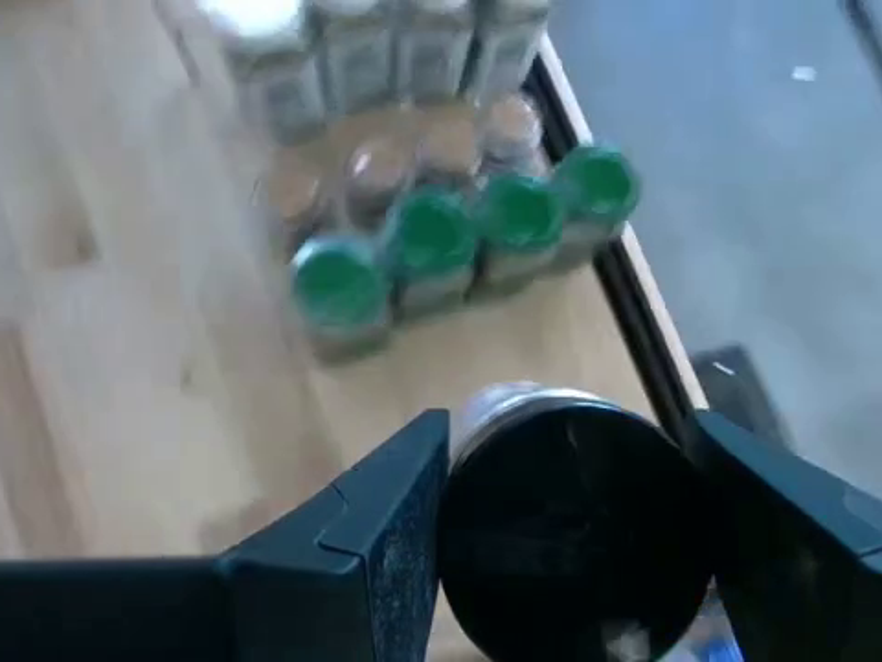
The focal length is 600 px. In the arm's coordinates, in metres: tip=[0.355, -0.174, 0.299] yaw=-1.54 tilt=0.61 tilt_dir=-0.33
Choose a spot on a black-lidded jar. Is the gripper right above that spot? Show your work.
Black-lidded jar: at (570, 519)
Going straight down, the gripper lands at: (570, 433)
Gap right in the picture ~ -0.005 m
Gap up in the picture ~ -0.014 m
Picture right, in the arm's axes = (cos(yaw), sin(yaw)) = (cos(-1.54), sin(-1.54)) = (0.031, -1.000)
Picture up, in the arm's axes = (-sin(yaw), cos(yaw)) = (1.000, 0.031)
Move = gap right * picture right + gap up * picture up = -0.005 * (0.031, -1.000) + (-0.014) * (1.000, 0.031) = (-0.014, 0.005) m
Target = tip + move = (0.355, -0.174) + (-0.014, 0.005) = (0.341, -0.169) m
Length of the move = sqrt((-0.014)**2 + 0.005**2) = 0.015 m
Lined up (within 0.02 m)? 0.015 < 0.02, so yes
